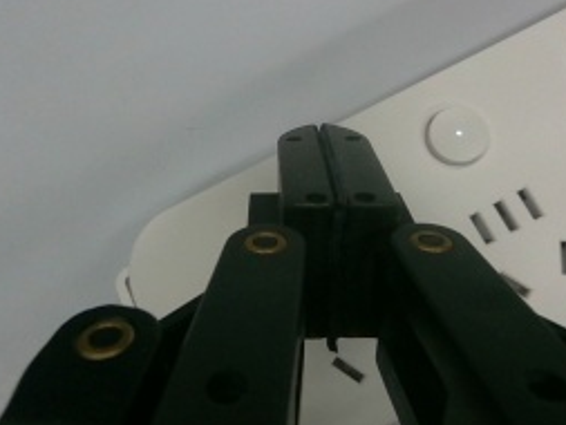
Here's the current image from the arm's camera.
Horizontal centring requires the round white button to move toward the left.
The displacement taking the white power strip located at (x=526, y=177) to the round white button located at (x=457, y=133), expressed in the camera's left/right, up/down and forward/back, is 0.016 m to the left, 0.011 m up and 0.003 m forward.
